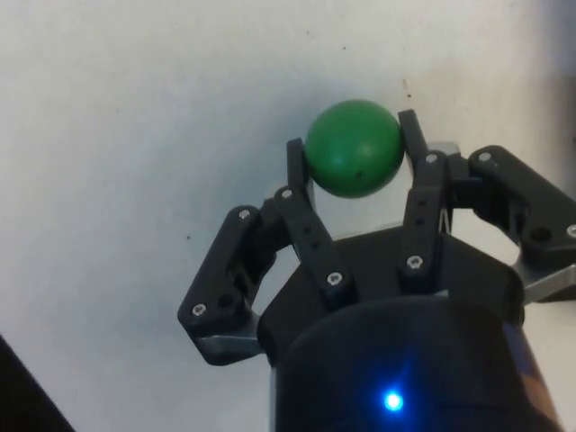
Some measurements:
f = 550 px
3D dist the spot at pixel x=137, y=21 to the spot at pixel x=56, y=259: 7.3 in
depth to the spot at pixel x=56, y=259: 15.0 in
depth reading for the spot at pixel x=540, y=63: 10.9 in
Euclidean distance the spot at pixel x=540, y=63 to the spot at pixel x=213, y=184: 7.5 in
the spot at pixel x=254, y=135 → the spot at pixel x=99, y=332 length: 8.7 in
the spot at pixel x=88, y=338 behind the spot at pixel x=213, y=184 (depth): 4.0 in
depth of the spot at pixel x=254, y=135: 12.3 in
the spot at pixel x=99, y=332 camera depth: 16.9 in
